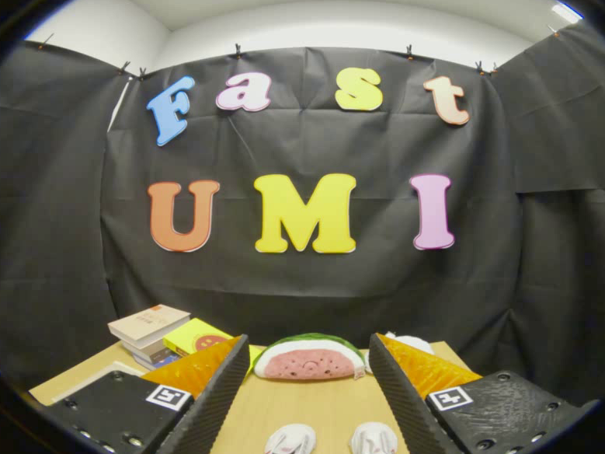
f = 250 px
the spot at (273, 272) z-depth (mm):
871
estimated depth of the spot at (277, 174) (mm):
876
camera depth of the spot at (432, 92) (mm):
806
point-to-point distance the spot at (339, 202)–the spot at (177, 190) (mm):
635
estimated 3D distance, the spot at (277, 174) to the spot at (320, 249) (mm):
338
